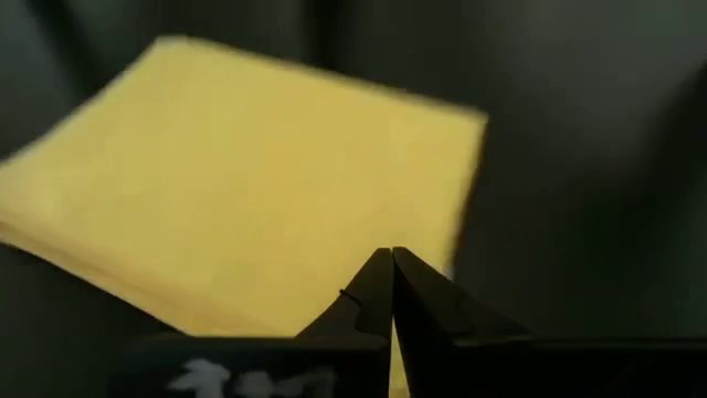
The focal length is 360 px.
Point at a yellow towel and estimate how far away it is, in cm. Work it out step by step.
Location: (214, 192)
Edges: (31, 145), (449, 252)
Apparent span = √((449 - 31)² + (252 - 145)²) = 431 px
True span ≈ 21.0 cm
Distance = focal length · true span / apparent span = 360 · 21.0 / 431 = 17.5 cm
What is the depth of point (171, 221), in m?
0.156
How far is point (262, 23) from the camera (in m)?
0.246
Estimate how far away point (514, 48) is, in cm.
24.1
